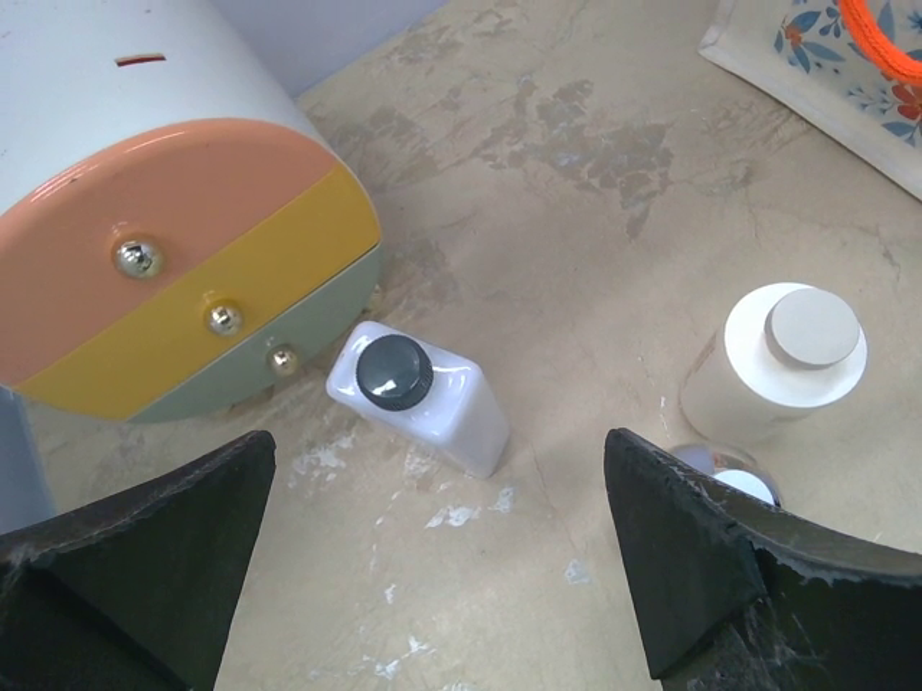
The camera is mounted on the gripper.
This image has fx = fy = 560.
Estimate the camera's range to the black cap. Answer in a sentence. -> It's about 26.4 cm away.
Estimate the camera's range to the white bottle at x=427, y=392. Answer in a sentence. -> It's about 27.0 cm away.
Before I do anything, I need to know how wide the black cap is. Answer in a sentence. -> It measures about 3.6 cm.
